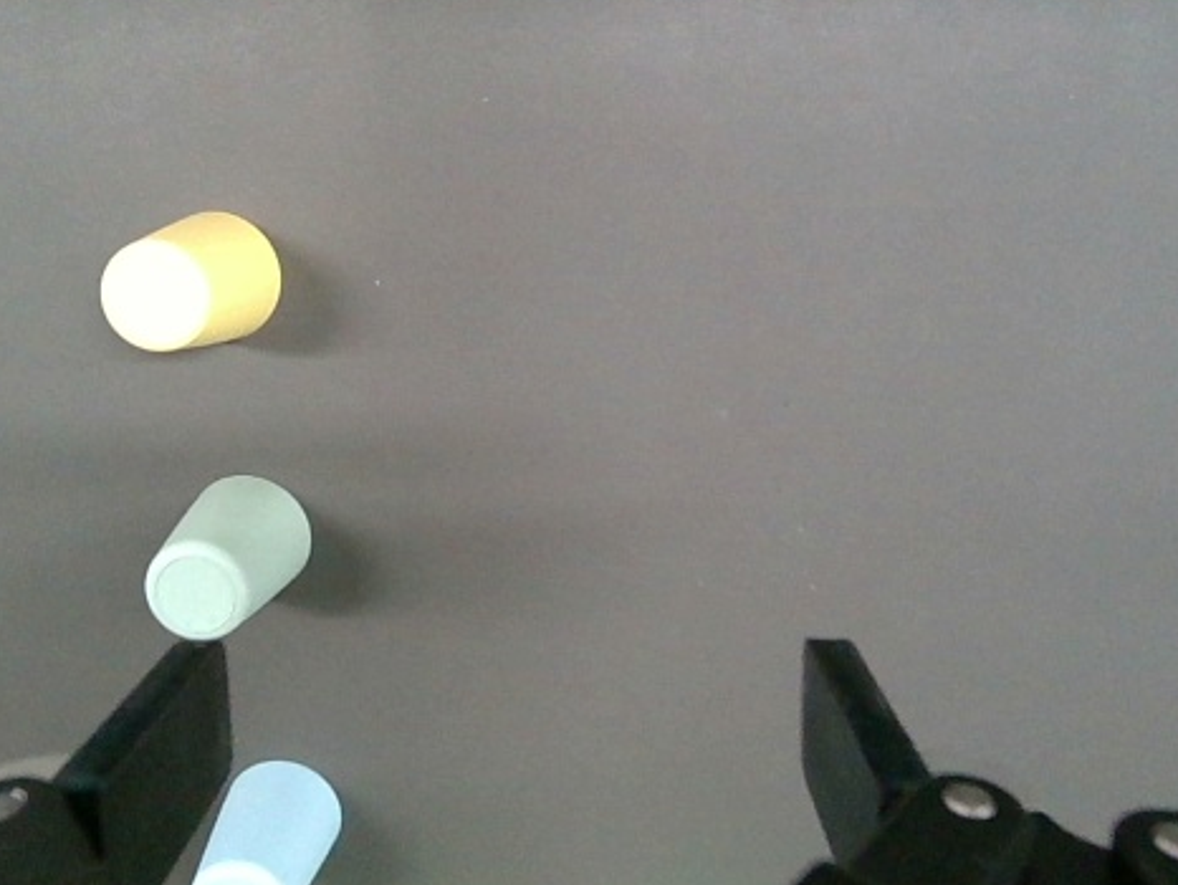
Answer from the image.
Prompt: How wide must the gripper open to fit around the yellow cup located at (203, 281)? Report lengths in metres. Tell me briefly.
Response: I'd estimate 0.065 m.

Prompt: Report the longest visible dimension of the yellow cup located at (203, 281). Report lengths in metres. Tell me briefly.
Response: Roughly 0.102 m.

Prompt: Depth estimate for the yellow cup located at (203, 281), please. Report lengths in metres. Tell me briefly.
Response: 0.494 m, roughly.

